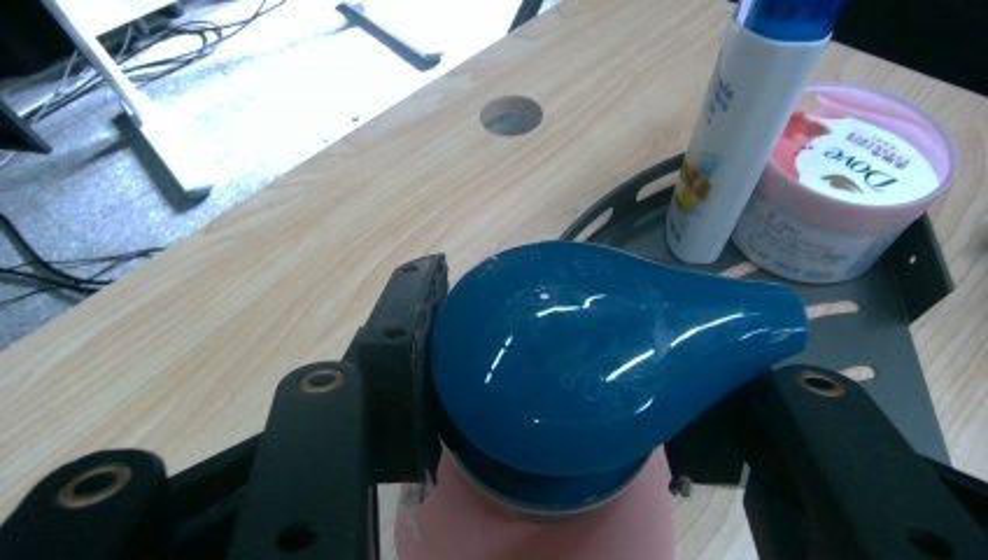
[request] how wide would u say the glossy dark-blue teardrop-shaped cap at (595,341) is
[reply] Something like 5 cm.
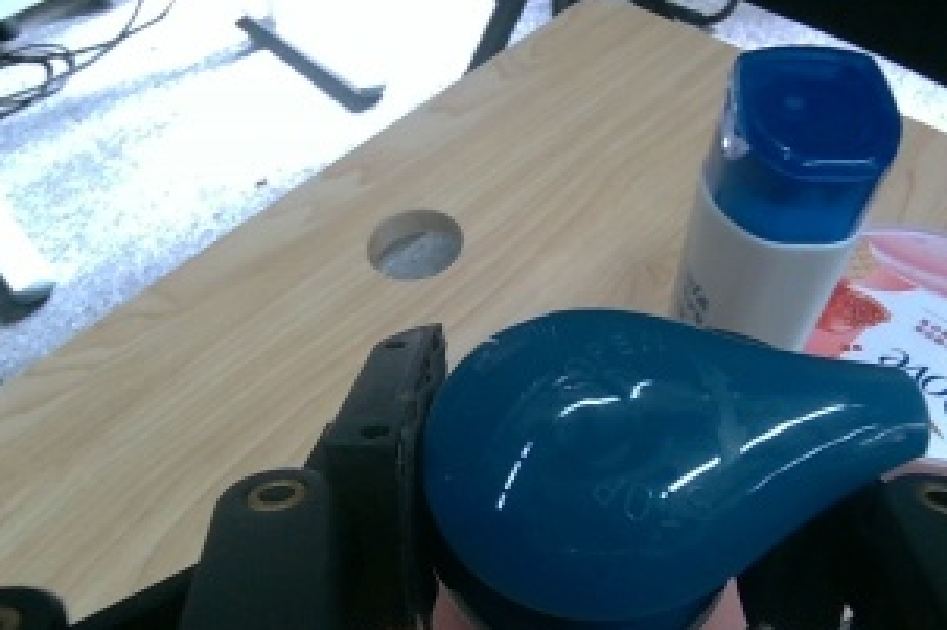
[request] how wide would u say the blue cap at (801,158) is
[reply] Something like 3 cm.
